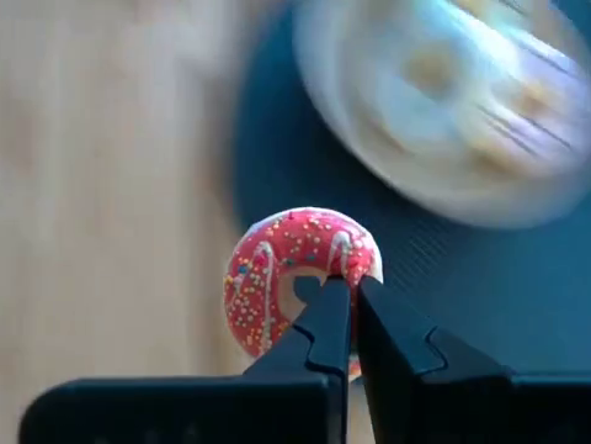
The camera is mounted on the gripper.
The depth of the surface at x=163, y=274 is 22.2 cm.
The scene depth at the pink-red sprinkled donut at x=293, y=286 is 10.9 cm.
The depth of the surface at x=350, y=255 is 10.8 cm.
The distance from the pink-red sprinkled donut at x=293, y=286 to the surface at x=163, y=274 is 13.5 cm.
The surface at x=466, y=69 is at a depth of 21.7 cm.
The estimated depth of the surface at x=134, y=365 from the camera is 20.8 cm.
